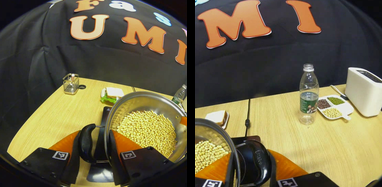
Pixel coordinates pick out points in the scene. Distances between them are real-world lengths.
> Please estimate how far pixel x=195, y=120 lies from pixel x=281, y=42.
approximately 564 millimeters
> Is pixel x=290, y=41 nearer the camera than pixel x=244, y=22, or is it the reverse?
pixel x=244, y=22
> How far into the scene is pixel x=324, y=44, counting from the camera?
approximately 603 millimeters
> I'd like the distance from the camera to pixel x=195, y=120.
approximately 152 millimeters
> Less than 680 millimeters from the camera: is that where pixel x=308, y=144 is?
yes
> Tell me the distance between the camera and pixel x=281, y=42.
approximately 541 millimeters
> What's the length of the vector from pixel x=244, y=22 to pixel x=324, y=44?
approximately 474 millimeters
